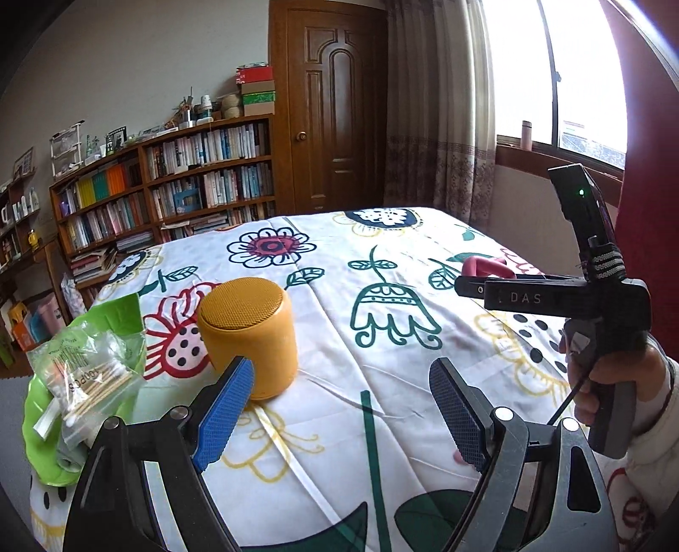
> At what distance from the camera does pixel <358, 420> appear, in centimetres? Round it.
18
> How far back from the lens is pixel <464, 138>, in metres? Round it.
1.09
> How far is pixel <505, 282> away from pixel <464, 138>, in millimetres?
1337
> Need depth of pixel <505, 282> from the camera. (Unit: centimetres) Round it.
14
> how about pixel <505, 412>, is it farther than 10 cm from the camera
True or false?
False.
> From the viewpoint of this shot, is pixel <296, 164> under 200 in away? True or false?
True.
